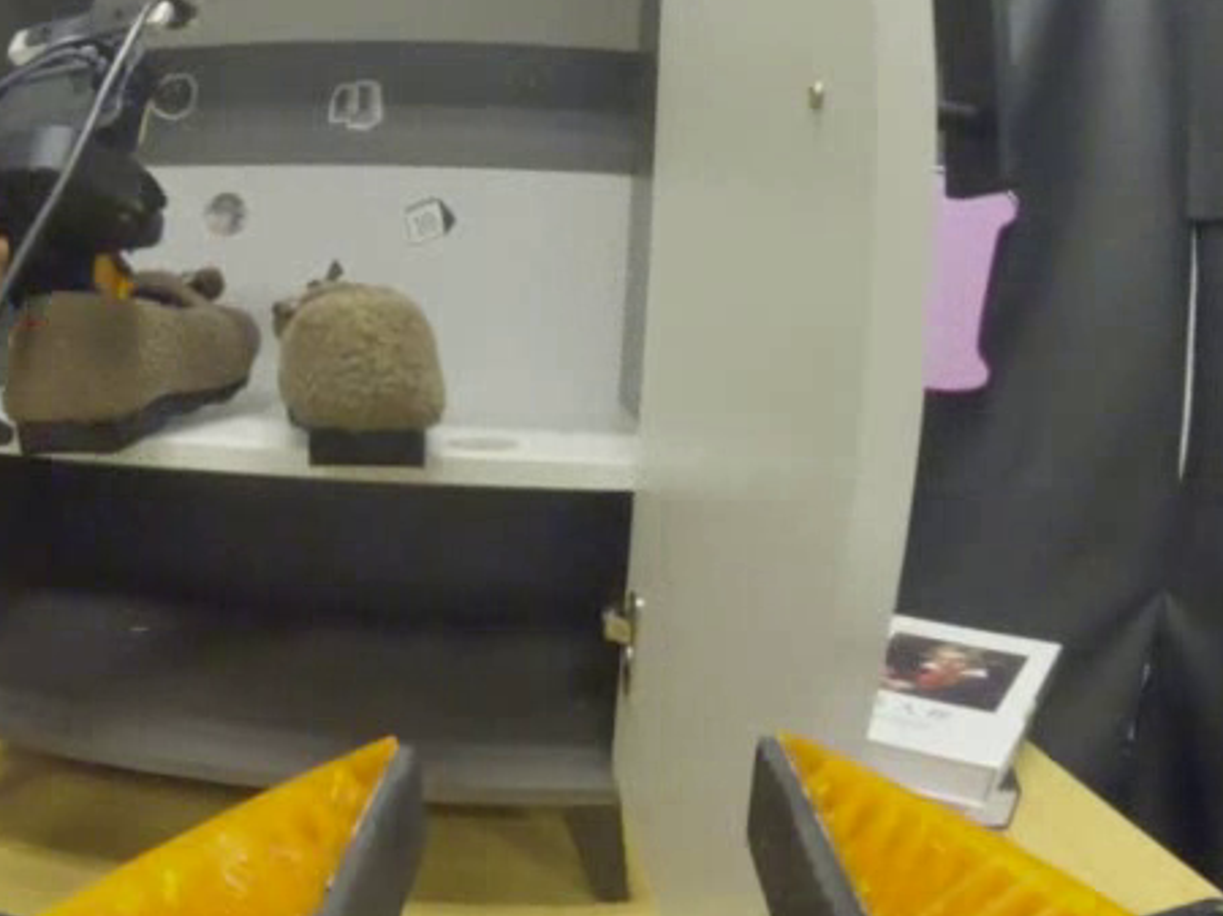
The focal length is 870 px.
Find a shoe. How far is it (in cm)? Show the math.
Pixel: (362, 354)
Endpoints: (280, 377), (436, 358)
Size in the image = √((436 - 280)² + (377 - 358)²) = 157 px
True size ≈ 7.1 cm
Depth = focal length × true size / size in the image = 870 × 7.1 / 157 = 39.3 cm
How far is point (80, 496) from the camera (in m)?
0.674
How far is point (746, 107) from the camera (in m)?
0.268
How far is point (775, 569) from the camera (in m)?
0.227
